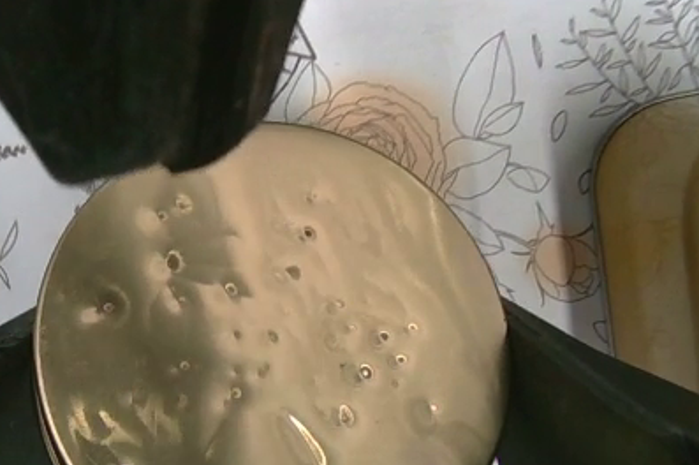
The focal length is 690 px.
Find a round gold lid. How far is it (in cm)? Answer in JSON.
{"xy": [273, 330], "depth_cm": 11.5}
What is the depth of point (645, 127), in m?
0.15
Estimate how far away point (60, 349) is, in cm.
10.9
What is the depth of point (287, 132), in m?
0.13
